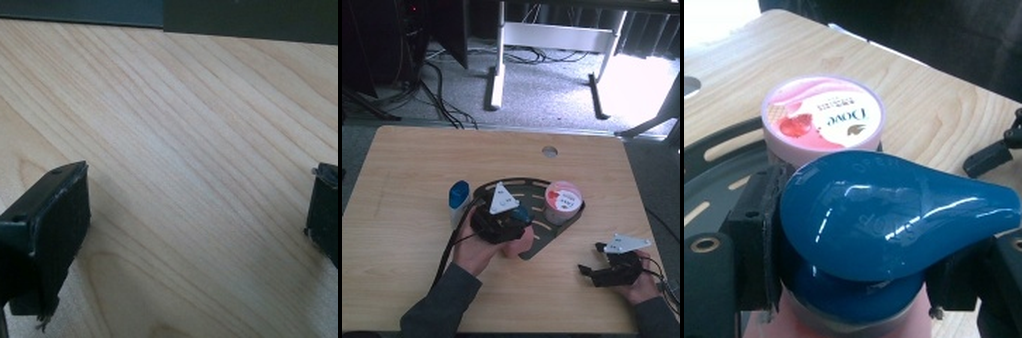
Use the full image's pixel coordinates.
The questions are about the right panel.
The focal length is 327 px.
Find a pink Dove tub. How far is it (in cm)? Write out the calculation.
Pixel: (821, 117)
Edge pixels: (764, 130), (881, 103)
Apparent span = √((881 - 764)² + (130 - 103)²) = 120 px
Physical span ≈ 9.6 cm
Distance = focal length × physical span / apparent span = 327 × 9.6 / 120 = 26.2 cm
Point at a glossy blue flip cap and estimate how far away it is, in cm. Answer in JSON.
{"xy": [889, 215], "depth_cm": 7.5}
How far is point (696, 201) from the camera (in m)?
0.282
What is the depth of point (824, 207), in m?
0.077
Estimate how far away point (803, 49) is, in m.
0.462
